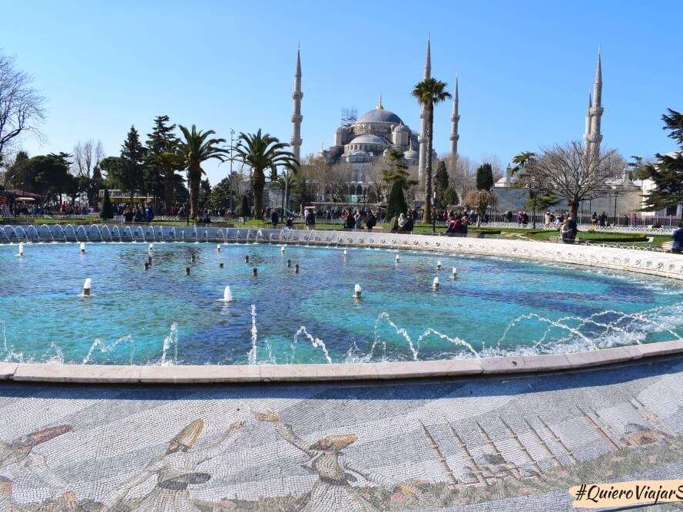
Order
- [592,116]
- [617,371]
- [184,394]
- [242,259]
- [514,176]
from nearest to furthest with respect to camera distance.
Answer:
[184,394]
[617,371]
[242,259]
[592,116]
[514,176]

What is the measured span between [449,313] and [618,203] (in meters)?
48.5

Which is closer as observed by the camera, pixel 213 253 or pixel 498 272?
pixel 498 272

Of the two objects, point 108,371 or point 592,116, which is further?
point 592,116

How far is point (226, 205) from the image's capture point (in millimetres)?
56989

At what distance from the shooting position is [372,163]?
75.4 metres

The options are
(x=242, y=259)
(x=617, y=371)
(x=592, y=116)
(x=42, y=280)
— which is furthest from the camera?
(x=592, y=116)

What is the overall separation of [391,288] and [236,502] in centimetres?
874

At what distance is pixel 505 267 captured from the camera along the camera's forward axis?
16.3 meters

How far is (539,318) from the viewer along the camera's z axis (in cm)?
891

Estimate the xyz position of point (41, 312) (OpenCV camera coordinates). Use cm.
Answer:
(-423, 79, 838)

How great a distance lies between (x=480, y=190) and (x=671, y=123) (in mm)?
17889

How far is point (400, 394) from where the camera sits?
4168 millimetres

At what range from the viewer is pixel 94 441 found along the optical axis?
3558 millimetres

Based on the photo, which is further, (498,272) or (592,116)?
(592,116)

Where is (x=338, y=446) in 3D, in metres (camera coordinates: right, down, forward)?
(-0.02, 1.17, 3.66)

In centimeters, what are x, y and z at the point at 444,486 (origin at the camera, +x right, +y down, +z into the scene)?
(58, 130, 338)

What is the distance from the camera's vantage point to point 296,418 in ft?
12.7

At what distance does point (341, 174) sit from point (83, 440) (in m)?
64.4

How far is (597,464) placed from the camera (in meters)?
3.70

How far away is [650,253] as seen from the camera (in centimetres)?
1541

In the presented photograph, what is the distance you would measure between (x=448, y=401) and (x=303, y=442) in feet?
3.58

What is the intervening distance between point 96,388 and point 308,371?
143cm
